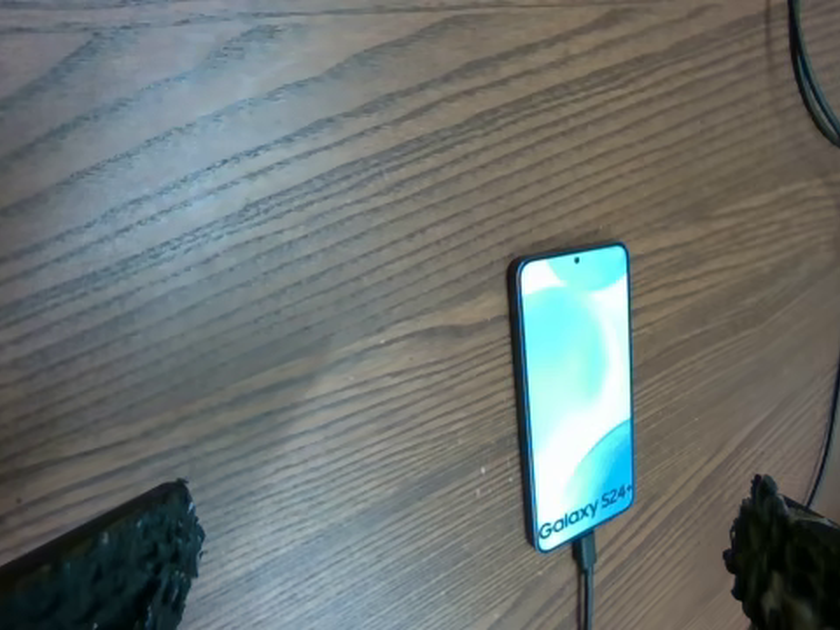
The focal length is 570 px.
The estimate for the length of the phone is 15.5cm.
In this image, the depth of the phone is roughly 28.4cm.
